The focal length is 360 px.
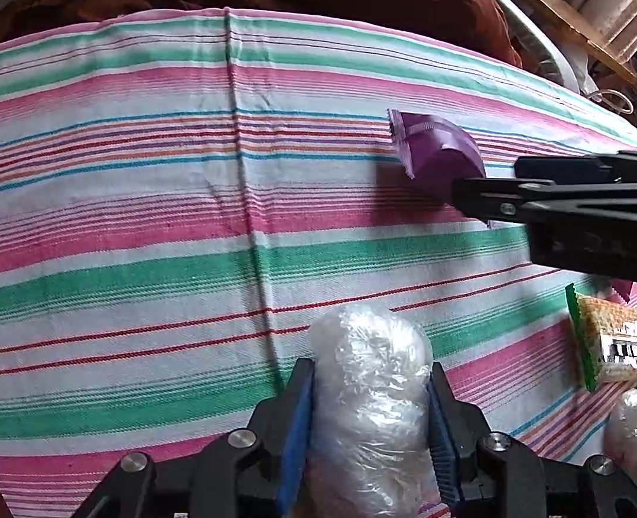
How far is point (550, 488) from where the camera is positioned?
57 millimetres

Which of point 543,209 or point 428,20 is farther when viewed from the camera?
point 428,20

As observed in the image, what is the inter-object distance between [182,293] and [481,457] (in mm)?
110

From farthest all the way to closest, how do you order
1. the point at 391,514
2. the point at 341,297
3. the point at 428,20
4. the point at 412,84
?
the point at 428,20 > the point at 412,84 > the point at 341,297 > the point at 391,514

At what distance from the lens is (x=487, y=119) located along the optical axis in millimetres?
241

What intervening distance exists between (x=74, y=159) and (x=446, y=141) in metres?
0.172

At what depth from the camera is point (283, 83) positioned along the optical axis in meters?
0.192

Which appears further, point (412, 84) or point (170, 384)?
point (412, 84)

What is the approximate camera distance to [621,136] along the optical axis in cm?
36.7

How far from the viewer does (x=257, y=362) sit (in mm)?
123

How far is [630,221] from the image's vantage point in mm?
67

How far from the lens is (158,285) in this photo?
0.410ft

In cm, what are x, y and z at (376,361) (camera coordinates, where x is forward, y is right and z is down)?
(10.4, 1.7, 3.0)

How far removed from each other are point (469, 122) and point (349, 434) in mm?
224

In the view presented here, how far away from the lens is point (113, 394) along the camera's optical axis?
0.103m

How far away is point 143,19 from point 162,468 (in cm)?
26.4

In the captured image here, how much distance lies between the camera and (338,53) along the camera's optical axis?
0.221 meters

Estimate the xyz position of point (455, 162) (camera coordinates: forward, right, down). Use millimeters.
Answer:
(156, 63, -46)

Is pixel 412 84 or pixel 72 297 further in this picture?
pixel 412 84

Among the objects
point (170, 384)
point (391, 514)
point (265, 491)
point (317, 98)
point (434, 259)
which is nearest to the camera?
point (265, 491)

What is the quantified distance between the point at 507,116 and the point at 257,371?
270 millimetres

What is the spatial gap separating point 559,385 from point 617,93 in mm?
992

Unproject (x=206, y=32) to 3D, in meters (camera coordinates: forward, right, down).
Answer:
(0.198, -0.078, -0.148)
